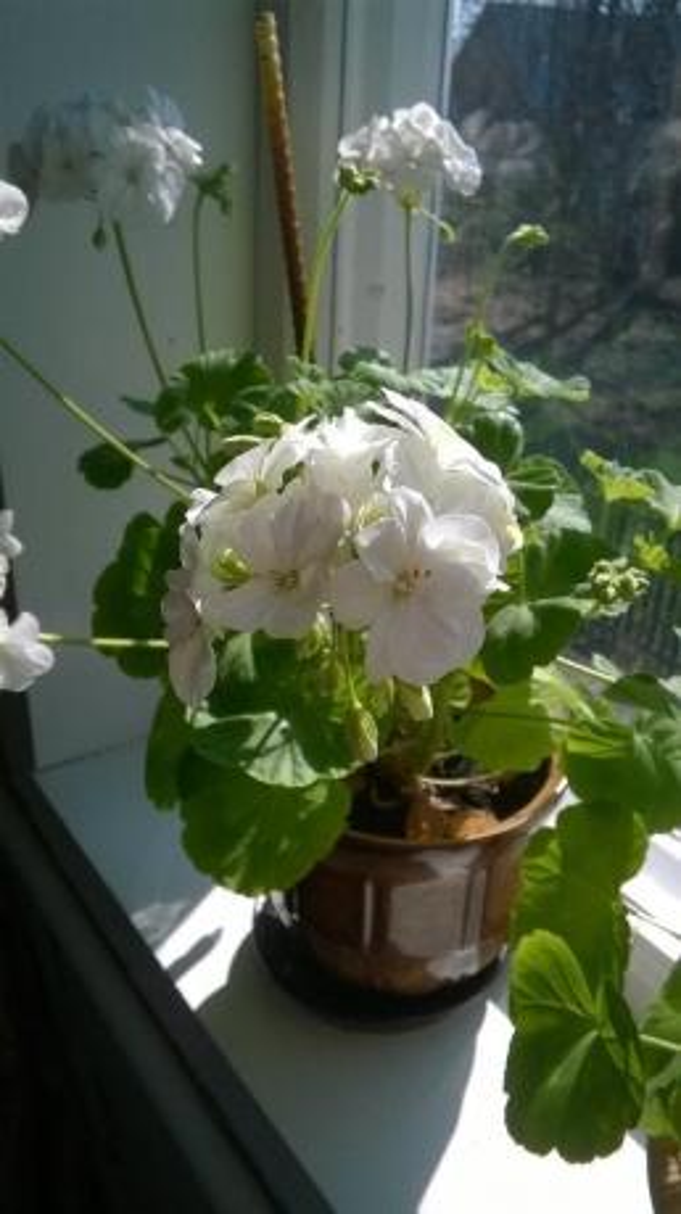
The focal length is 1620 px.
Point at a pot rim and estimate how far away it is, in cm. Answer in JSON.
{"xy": [479, 840], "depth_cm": 75.1}
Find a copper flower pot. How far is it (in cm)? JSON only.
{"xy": [415, 903], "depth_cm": 77.2}
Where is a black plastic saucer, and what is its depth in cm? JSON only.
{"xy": [344, 993], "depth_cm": 83.6}
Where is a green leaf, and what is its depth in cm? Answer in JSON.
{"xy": [568, 1056], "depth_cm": 64.6}
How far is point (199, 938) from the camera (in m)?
0.91
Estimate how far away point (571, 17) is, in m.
0.83
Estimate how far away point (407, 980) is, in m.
0.82
